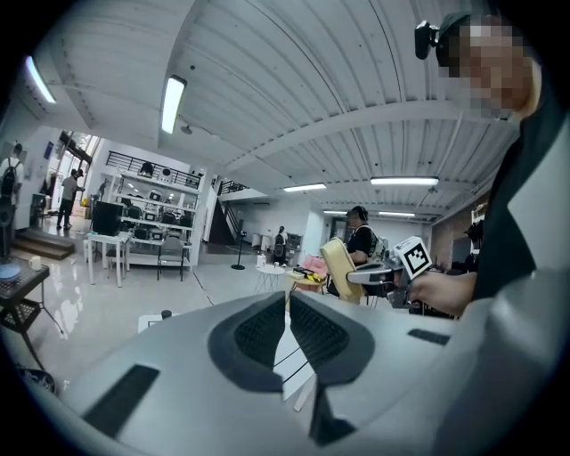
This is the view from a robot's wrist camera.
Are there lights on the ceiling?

Yes, there are several long lights on the ceiling.

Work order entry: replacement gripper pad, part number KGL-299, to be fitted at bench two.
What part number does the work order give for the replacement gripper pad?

The part number given is KGL-299.

what is distance of the point near (337, 264) to the camera
A rough figure will do.

0.3 metres

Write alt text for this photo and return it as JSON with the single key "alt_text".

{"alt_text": "Fisheye view from a gripper in a large white-ceilinged room with people, tables and shelves in the background"}

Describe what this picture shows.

A wide, fisheye view past dark gripper jaws shows a bright indoor workspace with tables, shelves and several people, including one close by on the right with a blurred face.

